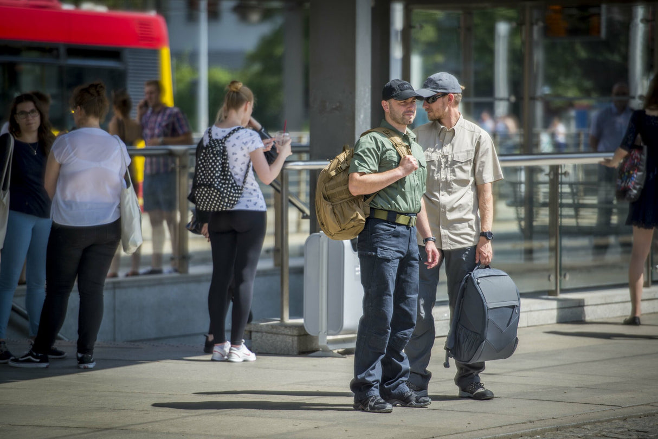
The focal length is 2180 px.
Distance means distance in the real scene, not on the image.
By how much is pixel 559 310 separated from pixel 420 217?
6.81 meters

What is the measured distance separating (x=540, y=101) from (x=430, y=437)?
1446 cm

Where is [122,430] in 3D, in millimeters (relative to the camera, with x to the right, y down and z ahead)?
(-995, 1016, 10469)

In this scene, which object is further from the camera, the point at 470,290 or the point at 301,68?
the point at 301,68

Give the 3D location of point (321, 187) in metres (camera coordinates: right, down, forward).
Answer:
(-0.04, -0.16, 11.12)

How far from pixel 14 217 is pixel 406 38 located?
8769mm

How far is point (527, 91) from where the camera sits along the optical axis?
2387 cm

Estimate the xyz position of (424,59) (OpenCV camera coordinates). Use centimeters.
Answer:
(158, -266, 3612)

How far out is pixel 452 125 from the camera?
1190cm

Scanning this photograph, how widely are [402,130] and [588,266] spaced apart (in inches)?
329

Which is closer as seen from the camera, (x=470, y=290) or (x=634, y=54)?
(x=470, y=290)

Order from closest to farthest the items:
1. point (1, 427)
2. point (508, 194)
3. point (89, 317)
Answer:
1. point (1, 427)
2. point (89, 317)
3. point (508, 194)

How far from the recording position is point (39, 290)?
16.0 m

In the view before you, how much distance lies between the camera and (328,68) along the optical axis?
15.4 m

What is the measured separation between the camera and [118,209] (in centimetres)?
1441

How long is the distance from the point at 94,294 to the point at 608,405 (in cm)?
415

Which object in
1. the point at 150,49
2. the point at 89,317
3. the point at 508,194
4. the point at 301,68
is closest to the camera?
the point at 89,317

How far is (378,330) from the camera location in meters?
11.1

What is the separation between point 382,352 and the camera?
36.5 feet

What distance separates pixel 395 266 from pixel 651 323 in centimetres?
731

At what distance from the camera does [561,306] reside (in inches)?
715

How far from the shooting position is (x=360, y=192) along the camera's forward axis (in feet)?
35.5

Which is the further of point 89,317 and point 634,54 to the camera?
point 634,54
